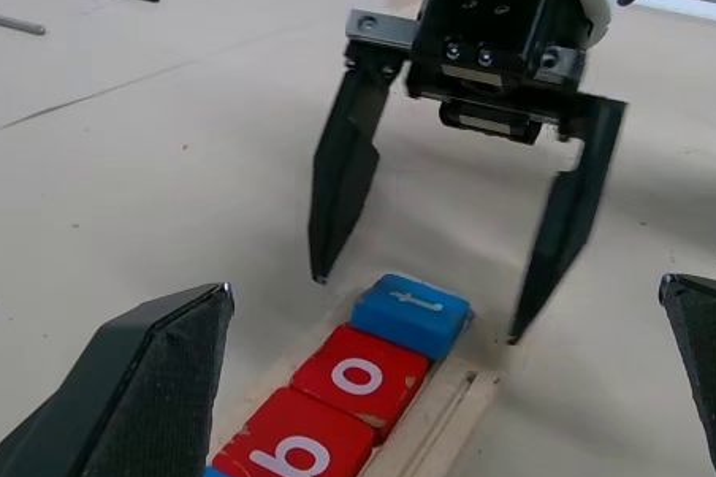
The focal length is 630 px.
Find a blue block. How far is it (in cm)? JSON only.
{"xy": [407, 312], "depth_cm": 19.1}
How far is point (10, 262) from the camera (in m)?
0.229
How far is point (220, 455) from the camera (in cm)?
15.5
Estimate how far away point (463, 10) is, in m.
0.182
